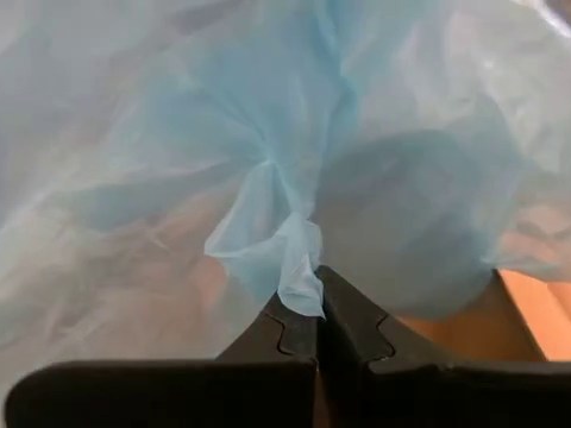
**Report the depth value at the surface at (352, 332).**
Estimated at 6.7cm.

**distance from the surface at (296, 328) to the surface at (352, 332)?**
Estimated: 1.0cm.

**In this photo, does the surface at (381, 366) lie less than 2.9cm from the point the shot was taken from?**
No

